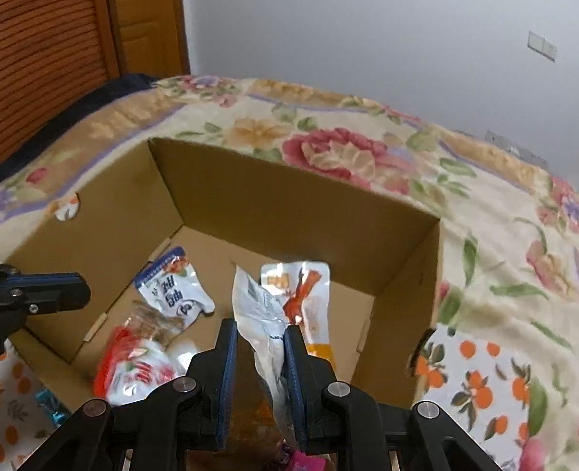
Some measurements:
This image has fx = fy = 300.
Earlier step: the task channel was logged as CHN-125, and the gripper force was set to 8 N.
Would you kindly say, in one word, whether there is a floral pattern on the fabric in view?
Yes

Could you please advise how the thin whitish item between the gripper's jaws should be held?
Gently, without squeezing too hard.

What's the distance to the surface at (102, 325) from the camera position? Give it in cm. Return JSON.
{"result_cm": 26.0}

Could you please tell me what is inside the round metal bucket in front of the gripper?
The container is actually a rectangular cardboard box rather than a round metal bucket, and it holds several colorful items.

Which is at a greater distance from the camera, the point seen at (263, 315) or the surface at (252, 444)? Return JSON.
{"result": "surface at (252, 444)"}

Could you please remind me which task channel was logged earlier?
CHN-125

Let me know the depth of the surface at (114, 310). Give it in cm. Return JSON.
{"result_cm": 27.5}

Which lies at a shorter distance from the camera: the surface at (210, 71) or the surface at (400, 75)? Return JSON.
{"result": "surface at (400, 75)"}

